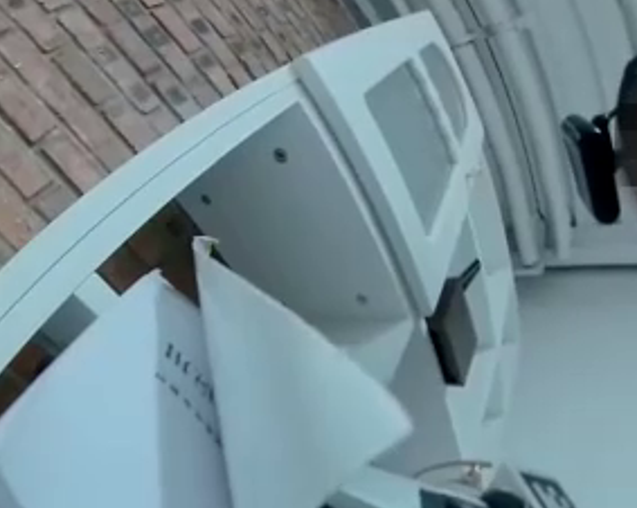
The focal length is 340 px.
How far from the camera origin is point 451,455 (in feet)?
1.868

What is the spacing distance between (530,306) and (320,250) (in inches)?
62.27

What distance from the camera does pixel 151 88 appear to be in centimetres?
55.2

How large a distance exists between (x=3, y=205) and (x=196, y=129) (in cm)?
33.1

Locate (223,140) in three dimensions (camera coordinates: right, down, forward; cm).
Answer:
(-5.9, -7.8, 23.1)

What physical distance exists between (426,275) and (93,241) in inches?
13.93

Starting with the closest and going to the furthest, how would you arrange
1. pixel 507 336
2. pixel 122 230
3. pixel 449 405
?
1. pixel 122 230
2. pixel 449 405
3. pixel 507 336

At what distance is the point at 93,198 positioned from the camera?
15.2cm

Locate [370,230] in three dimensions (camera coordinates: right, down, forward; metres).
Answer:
(0.051, -0.024, 0.363)

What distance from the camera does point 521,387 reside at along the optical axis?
1251mm

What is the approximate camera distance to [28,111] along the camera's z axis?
1.256 feet

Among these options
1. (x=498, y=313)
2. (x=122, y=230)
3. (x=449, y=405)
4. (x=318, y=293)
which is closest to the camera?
(x=122, y=230)

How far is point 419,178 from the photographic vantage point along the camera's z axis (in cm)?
50.3

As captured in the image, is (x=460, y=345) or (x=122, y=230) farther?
(x=460, y=345)

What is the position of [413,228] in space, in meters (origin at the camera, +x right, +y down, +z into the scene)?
(0.103, -0.030, 0.398)

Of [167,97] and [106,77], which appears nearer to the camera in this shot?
[106,77]

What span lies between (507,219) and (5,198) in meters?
1.817

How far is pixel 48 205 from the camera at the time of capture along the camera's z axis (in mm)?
380

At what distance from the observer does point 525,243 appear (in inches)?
63.20

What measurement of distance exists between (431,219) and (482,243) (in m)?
0.606

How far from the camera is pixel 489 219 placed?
37.86 inches

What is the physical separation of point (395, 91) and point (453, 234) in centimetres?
21.6

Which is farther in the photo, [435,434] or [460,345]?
[435,434]
